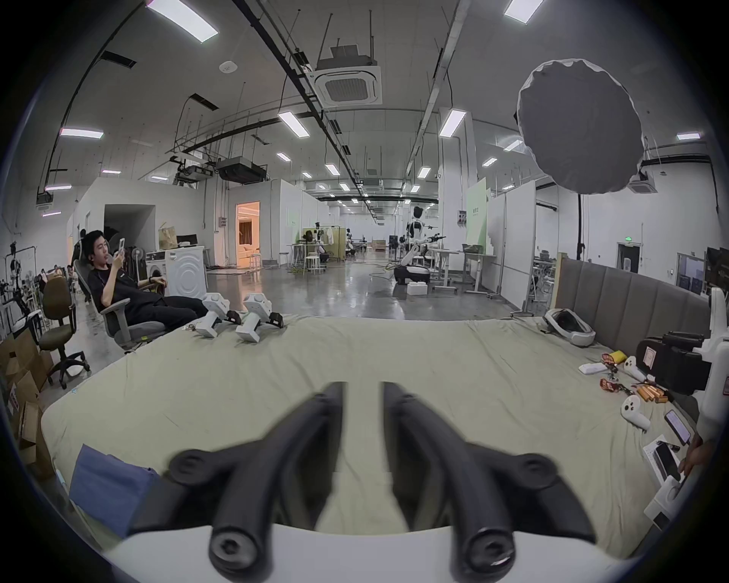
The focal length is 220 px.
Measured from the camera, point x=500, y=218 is 309cm away.
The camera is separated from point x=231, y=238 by 635cm.
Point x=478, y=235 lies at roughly 352cm from the camera.
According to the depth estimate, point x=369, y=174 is 745cm from the camera.
